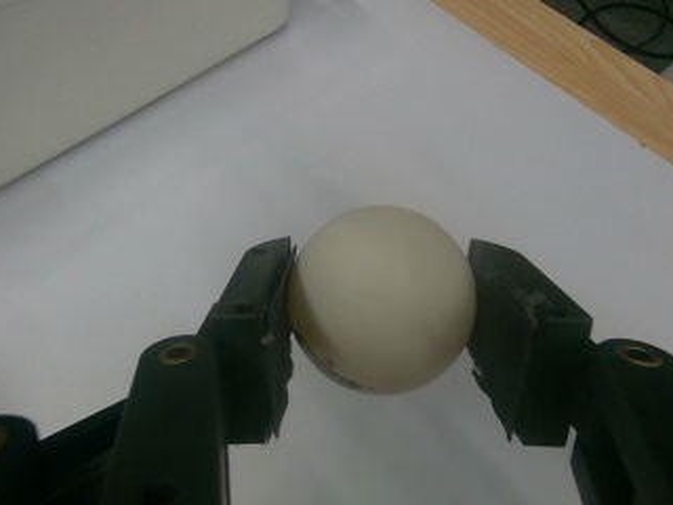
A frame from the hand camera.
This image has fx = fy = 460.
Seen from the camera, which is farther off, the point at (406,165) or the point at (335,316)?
The point at (406,165)
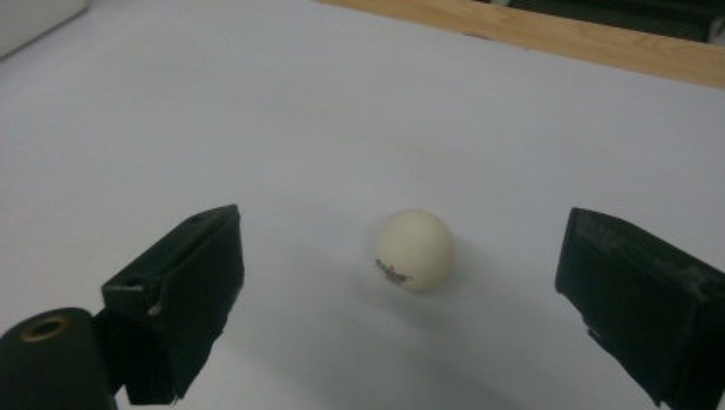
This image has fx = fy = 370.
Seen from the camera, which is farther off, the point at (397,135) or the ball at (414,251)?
The point at (397,135)
